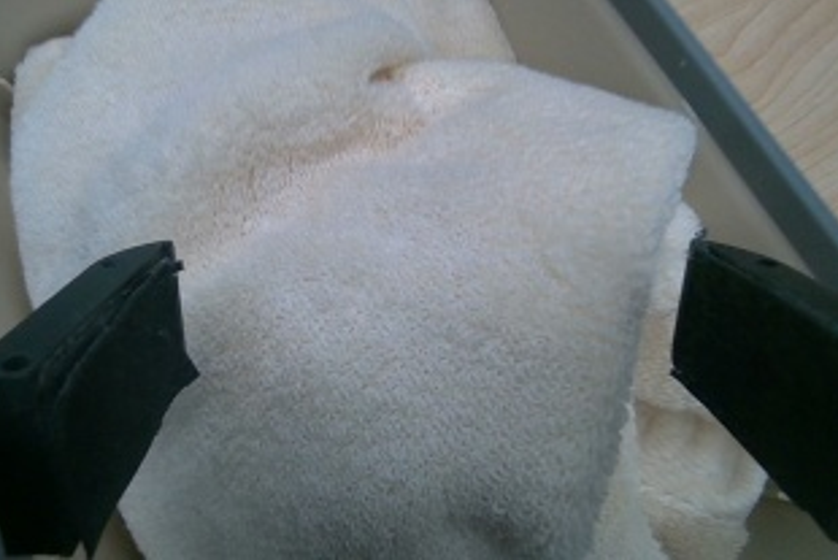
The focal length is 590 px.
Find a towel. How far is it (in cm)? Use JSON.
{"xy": [409, 198], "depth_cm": 11.4}
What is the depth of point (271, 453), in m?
0.104
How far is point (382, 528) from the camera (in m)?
0.097
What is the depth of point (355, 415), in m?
0.098
